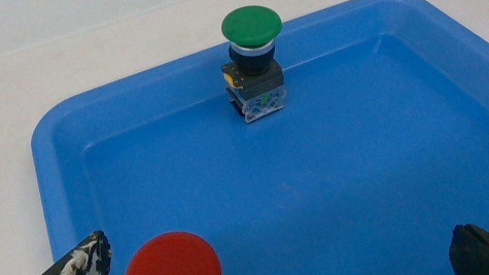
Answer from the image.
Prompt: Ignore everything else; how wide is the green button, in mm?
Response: 38

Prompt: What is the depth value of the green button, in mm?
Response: 260

